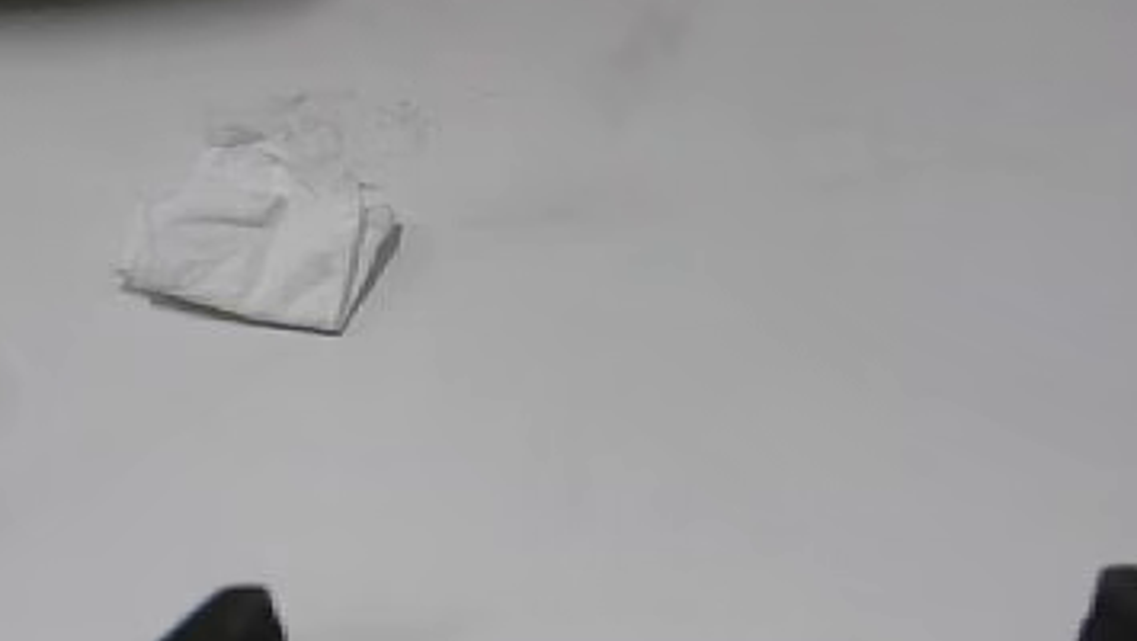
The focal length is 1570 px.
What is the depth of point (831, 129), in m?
0.47
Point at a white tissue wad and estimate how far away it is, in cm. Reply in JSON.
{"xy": [273, 232], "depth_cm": 42.8}
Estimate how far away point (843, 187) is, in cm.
45.2
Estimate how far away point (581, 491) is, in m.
0.38
